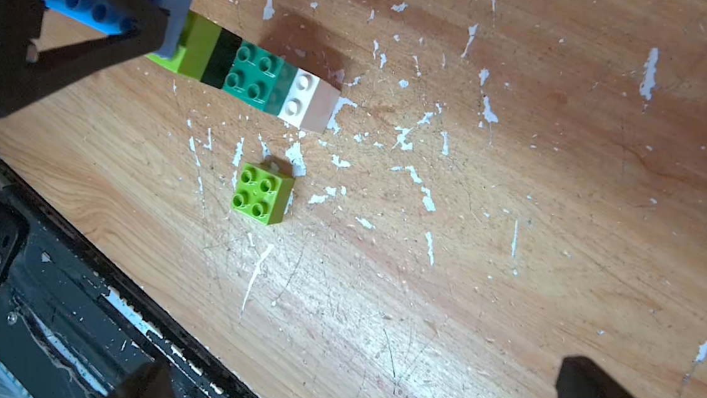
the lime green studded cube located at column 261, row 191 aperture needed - 1.4 in
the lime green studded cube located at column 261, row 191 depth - 11.1 in
